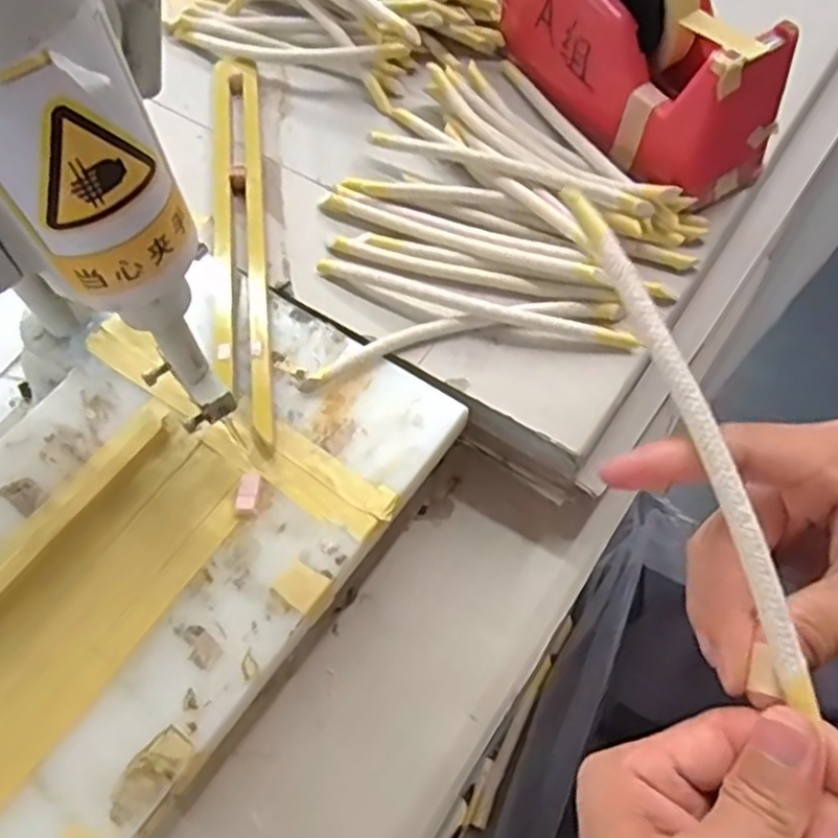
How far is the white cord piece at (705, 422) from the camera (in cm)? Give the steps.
Edges: (592, 204), (819, 718)
Physical size ≈ 18.9 cm
Size in pixels = √((819 - 592)² + (718 - 204)²) = 562 px
Focal length ≈ 740 px
Depth = focal length · physical size / size in pixels = 740 · 18.9 / 562 = 24.9 cm
